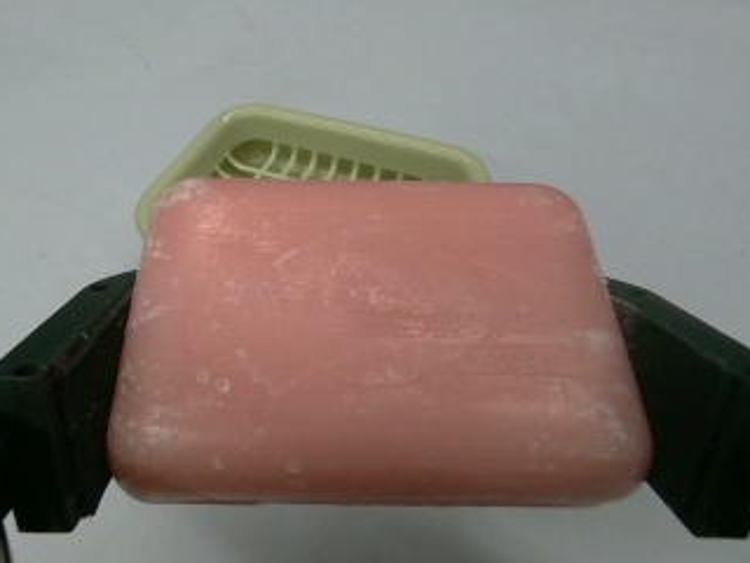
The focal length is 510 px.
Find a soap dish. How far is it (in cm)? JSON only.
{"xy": [266, 141], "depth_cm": 22.9}
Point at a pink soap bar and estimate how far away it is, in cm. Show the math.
Location: (376, 357)
Edges: (126, 339), (623, 346)
Apparent size = √((623 - 126)² + (346 - 339)²) = 497 px
Physical size ≈ 7.0 cm
Depth = focal length × physical size / apparent size = 510 × 7.0 / 497 = 7.2 cm
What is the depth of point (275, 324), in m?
0.071
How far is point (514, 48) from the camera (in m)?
0.286
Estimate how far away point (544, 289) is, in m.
0.075
